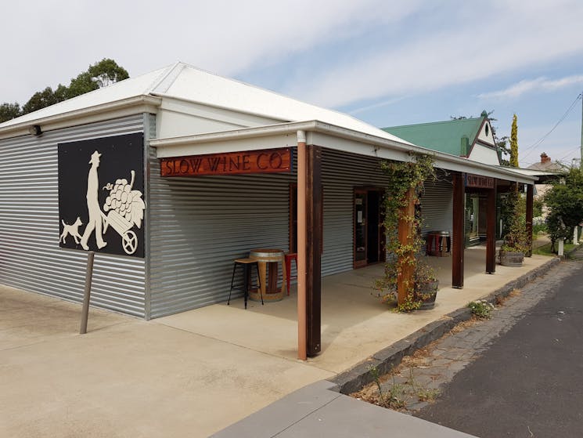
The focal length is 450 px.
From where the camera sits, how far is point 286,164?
4.95m

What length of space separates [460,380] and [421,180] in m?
3.22

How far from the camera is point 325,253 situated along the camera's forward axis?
32.9ft

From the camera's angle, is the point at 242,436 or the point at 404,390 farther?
the point at 404,390

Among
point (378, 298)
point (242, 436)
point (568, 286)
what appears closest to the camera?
point (242, 436)

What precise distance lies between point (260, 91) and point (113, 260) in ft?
17.0

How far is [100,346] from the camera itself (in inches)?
206

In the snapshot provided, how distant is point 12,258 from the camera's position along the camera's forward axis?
350 inches

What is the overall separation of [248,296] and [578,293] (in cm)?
676

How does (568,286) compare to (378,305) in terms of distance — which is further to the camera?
(568,286)

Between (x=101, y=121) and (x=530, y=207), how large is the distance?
13.0m

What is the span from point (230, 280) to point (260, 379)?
3.51 m

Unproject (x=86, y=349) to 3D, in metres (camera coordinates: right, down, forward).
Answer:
(-2.36, 1.50, 5.14)

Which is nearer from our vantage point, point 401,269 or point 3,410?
point 3,410

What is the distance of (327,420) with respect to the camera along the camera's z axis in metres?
3.46

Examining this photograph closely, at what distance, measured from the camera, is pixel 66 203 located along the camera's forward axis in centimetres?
754

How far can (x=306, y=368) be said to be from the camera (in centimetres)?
452

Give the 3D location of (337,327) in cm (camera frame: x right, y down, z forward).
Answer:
(63, 148, 609)

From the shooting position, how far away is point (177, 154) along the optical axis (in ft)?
20.3

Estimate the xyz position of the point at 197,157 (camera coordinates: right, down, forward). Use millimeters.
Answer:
(-1288, -837, 6113)

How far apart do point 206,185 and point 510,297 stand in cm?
632

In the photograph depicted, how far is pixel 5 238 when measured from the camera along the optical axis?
356 inches

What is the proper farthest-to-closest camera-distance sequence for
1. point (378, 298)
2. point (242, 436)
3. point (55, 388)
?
point (378, 298), point (55, 388), point (242, 436)
